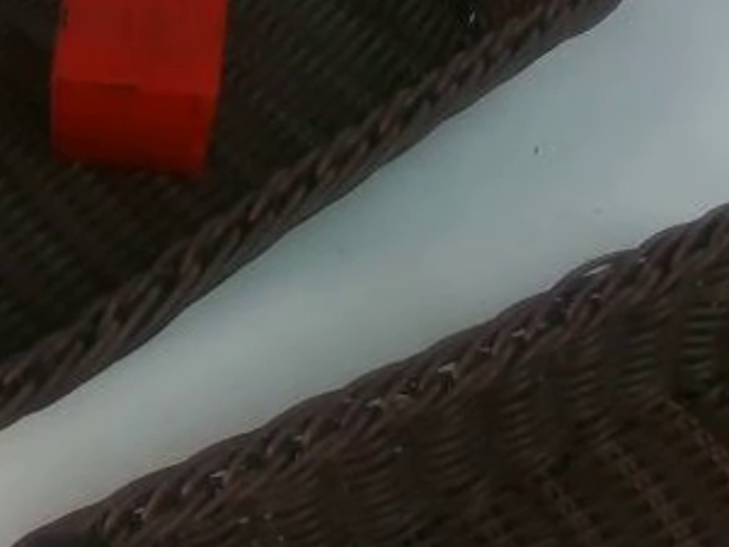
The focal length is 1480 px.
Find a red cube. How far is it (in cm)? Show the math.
Pixel: (144, 13)
Opposite edges: (58, 48), (221, 72)
Apparent size = sqrt((221 - 58)^2 + (72 - 48)^2) = 165 px
Real size ≈ 4.8 cm
Distance from the camera = focal length * real size / apparent size = 1480 * 4.8 / 165 = 43.1 cm
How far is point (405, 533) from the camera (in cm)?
42.1
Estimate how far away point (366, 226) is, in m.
0.49
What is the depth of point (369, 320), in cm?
47.1
